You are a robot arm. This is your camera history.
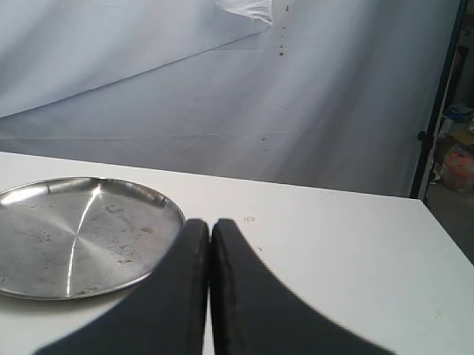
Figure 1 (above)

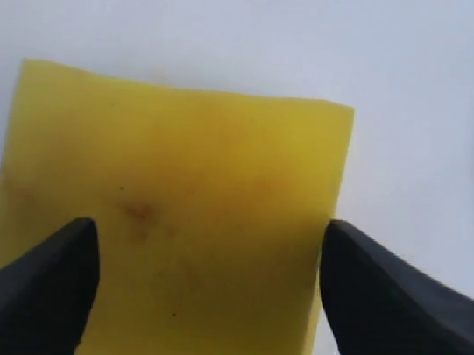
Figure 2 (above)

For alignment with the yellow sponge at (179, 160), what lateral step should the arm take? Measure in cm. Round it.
About 1 cm left.
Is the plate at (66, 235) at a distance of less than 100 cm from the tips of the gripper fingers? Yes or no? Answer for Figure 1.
Yes.
